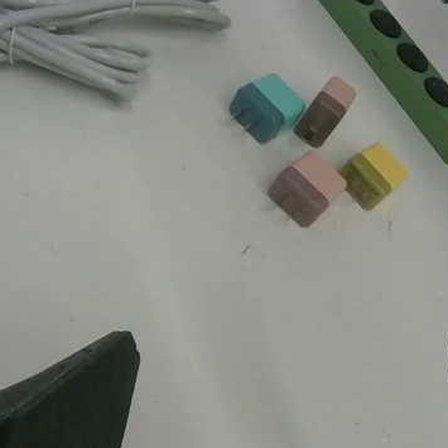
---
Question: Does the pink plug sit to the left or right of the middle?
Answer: right

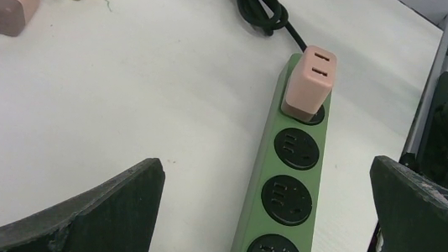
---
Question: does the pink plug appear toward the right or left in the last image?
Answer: right

